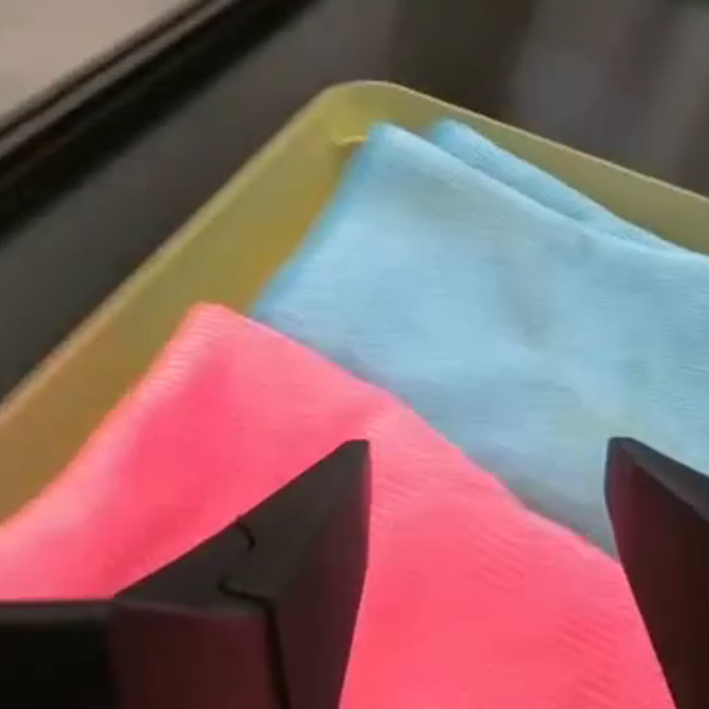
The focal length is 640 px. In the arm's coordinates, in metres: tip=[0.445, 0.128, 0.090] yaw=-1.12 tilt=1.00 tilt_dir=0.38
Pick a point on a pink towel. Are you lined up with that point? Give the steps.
Pink towel: pixel (497, 627)
Spot straight below the gripper: (468, 540)
Gap right in the image ≈ 0.006 m
Gap up in the image ≈ -0.016 m
Image right, in the arm's axes = (cos(yaw), sin(yaw)) = (cos(-1.12), sin(-1.12)) = (0.436, -0.900)
Image up, in the arm's axes = (-sin(yaw), cos(yaw)) = (0.900, 0.436)
Move = gap right × image right + gap up × image up = 0.006 × (0.436, -0.900) + (-0.016) × (0.900, 0.436) = (-0.012, -0.012) m
New position = tip + move = (0.445, 0.128) + (-0.012, -0.012) = (0.433, 0.116) m
Distance to move = √((-0.012)² + (-0.012)²) = 0.017 m
Lined up (within 0.02 m)? 0.017 < 0.02, so yes
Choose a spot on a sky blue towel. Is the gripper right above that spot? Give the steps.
Sky blue towel: pixel (558, 333)
Spot straight below the gripper: (468, 540)
Gap right in the image ≈ 0.027 m
Gap up in the image ≈ 0.061 m
Image right, in the arm's axes = (cos(yaw), sin(yaw)) = (cos(-1.12), sin(-1.12)) = (0.436, -0.900)
Image up, in the arm's axes = (-sin(yaw), cos(yaw)) = (0.900, 0.436)
Move = gap right × image right + gap up × image up = 0.027 × (0.436, -0.900) + 0.061 × (0.900, 0.436) = (0.067, 0.002) m
New position = tip + move = (0.445, 0.128) + (0.067, 0.002) = (0.512, 0.130) m
Distance to move = √(0.067² + 0.002²) = 0.067 m
Lined up (within 0.02 m)? 0.067 ≥ 0.02, so no
